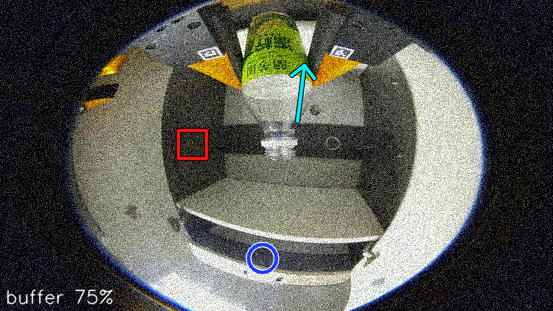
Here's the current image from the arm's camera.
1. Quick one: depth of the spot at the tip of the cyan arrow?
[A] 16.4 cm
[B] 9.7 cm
B
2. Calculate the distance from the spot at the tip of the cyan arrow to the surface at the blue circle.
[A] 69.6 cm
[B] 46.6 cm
B
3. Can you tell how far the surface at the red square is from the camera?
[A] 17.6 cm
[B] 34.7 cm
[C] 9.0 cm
B
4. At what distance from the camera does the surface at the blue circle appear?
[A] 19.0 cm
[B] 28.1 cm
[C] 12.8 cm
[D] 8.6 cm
B
